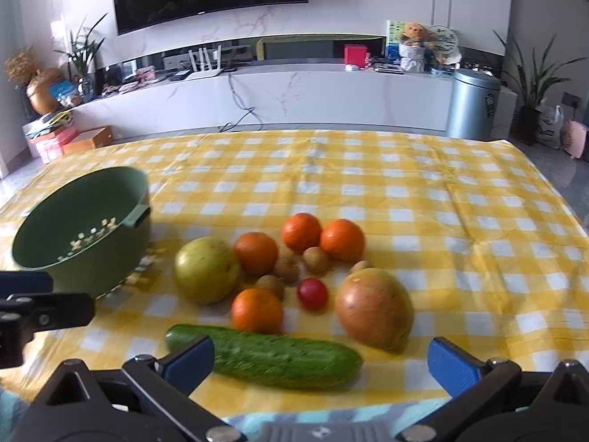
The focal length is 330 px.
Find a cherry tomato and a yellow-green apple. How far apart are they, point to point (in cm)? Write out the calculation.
Cherry tomato: pixel (313, 294), depth ~ 29.5 cm
Yellow-green apple: pixel (208, 270), depth ~ 27.3 cm
Difference in the image plane ~ 9.2 cm
Depth difference = 29.5 - 27.3 = 2.2 cm
Distance = sqrt(difference in the image plane**2 + depth difference**2) = sqrt(9.2**2 + 2.2**2) = 9.5 cm
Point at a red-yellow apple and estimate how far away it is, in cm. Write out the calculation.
Pixel: (374, 307)
Opposite edges: (335, 297), (413, 318)
Size in pixels = sqrt((413 - 335)**2 + (318 - 297)**2) = 81 px
Real size ~ 6.4 cm
Depth = focal length * real size / size in pixels = 330 * 6.4 / 81 = 26.1 cm
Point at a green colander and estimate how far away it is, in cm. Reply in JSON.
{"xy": [79, 236], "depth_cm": 37.6}
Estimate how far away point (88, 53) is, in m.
1.481
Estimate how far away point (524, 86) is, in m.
1.500
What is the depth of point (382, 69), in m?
1.544
